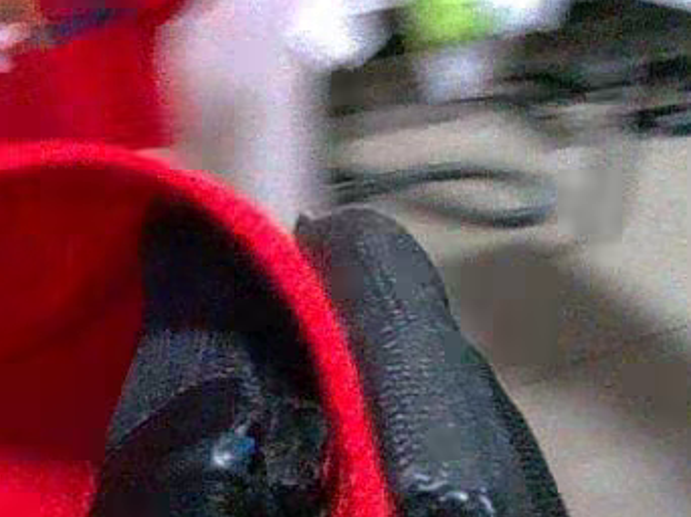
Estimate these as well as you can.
> Please determine how far apart the surface at (281, 307) and the surface at (112, 471) are. A rough figure will do.
2 centimetres
> Give me the range from the camera to the surface at (326, 378). A rough figure will do.
6 centimetres
> Estimate depth: the surface at (281, 307). A rough figure will do.
7 centimetres
